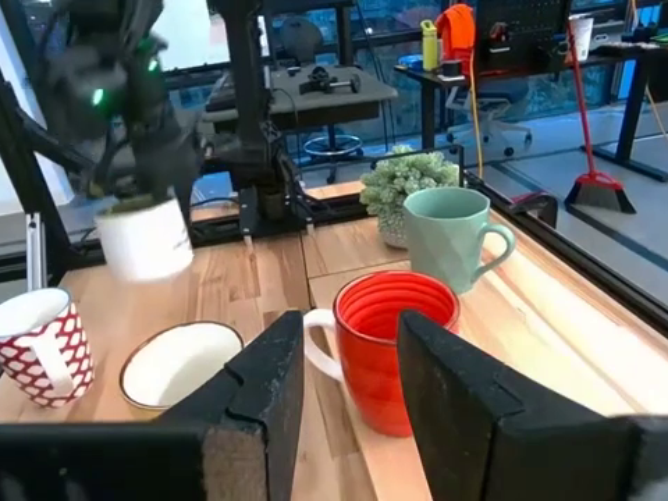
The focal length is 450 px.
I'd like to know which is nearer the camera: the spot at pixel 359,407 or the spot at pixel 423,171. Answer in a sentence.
The nearer to the camera, of the spot at pixel 359,407 and the spot at pixel 423,171, is the spot at pixel 359,407.
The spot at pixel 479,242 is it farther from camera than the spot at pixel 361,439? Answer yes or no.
yes
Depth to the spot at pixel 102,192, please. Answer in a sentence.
The spot at pixel 102,192 has a depth from the camera of 0.468 m.
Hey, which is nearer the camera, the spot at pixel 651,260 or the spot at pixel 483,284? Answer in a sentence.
Checking the spot at pixel 651,260 against the spot at pixel 483,284, the one with less depth is the spot at pixel 483,284.
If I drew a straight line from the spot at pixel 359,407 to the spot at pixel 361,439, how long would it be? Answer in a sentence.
The spot at pixel 359,407 and the spot at pixel 361,439 sit about 0.029 m from each other.
